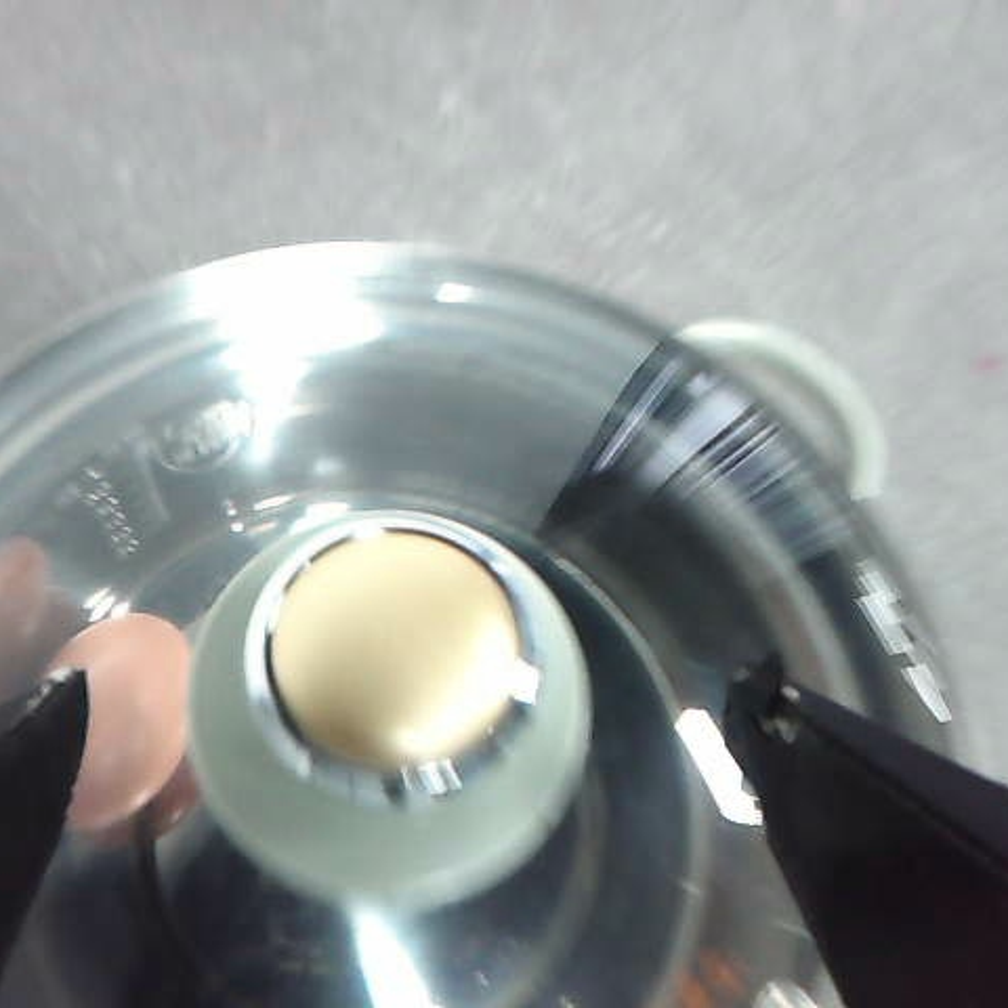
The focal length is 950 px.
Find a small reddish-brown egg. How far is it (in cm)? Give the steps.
Position in the image: (135, 717)
Edge pixels: (116, 619), (136, 811)
Size in the image = √((136 - 116)² + (811 - 619)²) = 193 px
Actual size ≈ 5.2 cm
Distance from the camera = focal length × actual size / size in the image = 950 × 5.2 / 193 = 25.6 cm
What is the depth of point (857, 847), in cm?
10.3
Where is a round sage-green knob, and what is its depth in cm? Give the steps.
Position in the image: (389, 712)
Edge pixels: (292, 721), (498, 583)
Size in the image = √((498 - 292)² + (721 - 583)²) = 248 px
Actual size ≈ 4.1 cm
Distance from the camera = focal length × actual size / size in the image = 950 × 4.1 / 248 = 15.7 cm
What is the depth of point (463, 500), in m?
0.299
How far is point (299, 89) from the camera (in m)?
0.464
